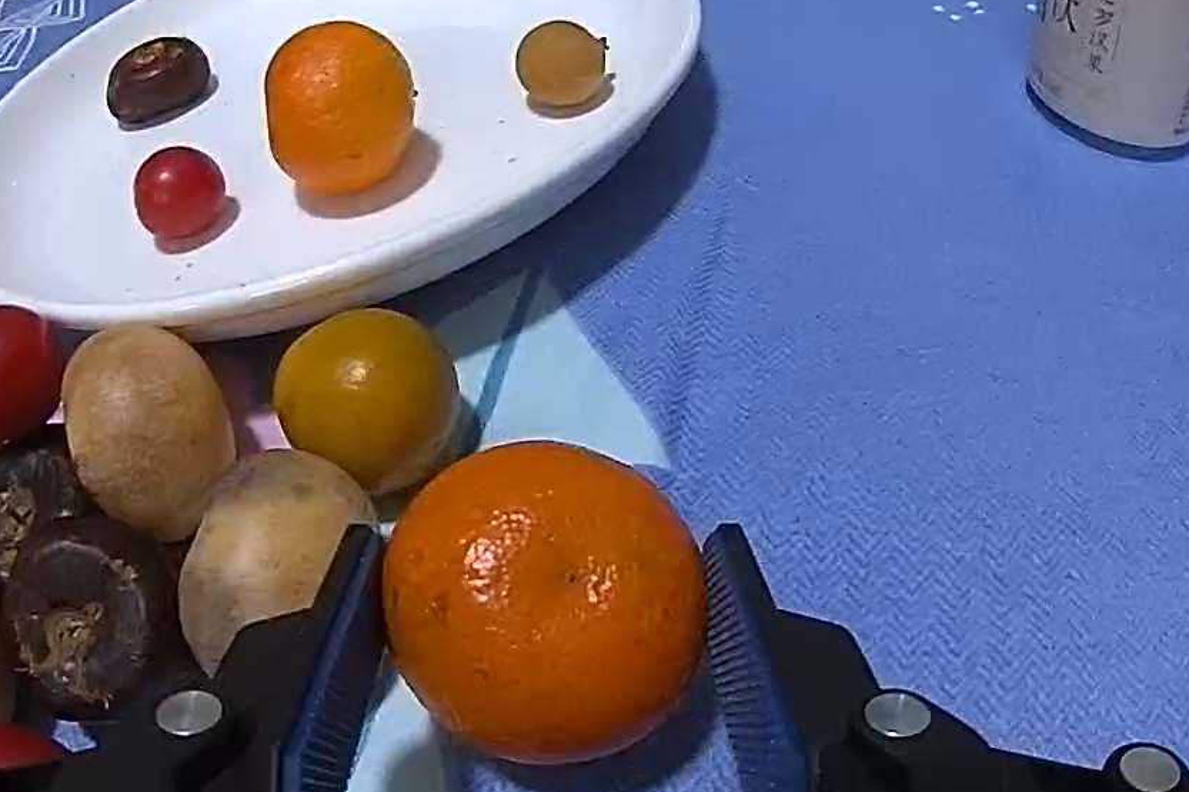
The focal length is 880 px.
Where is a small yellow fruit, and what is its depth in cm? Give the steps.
Position in the image: (561, 60)
Opposite edges: (563, 20), (563, 116)
Size in pixels = 116 - 20 = 96 px
Physical size ≈ 2.9 cm
Distance from the camera = focal length · physical size / size in pixels = 880 · 2.9 / 96 = 26.6 cm
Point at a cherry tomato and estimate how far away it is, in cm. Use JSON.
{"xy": [180, 189], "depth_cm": 22.7}
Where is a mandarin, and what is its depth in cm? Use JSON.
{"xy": [544, 602], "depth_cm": 10.5}
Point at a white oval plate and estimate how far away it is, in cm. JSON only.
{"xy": [44, 207], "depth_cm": 26.3}
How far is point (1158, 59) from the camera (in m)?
0.20
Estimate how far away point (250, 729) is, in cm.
7.4
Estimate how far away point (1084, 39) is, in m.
0.21
